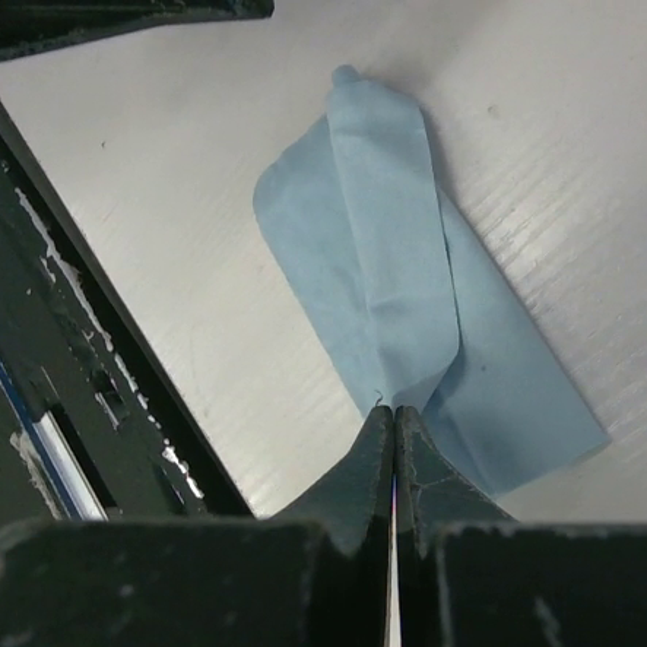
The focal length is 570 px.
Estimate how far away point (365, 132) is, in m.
0.176
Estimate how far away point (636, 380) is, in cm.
15.2
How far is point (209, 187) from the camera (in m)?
0.211
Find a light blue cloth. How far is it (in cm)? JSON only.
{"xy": [421, 324], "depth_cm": 17.1}
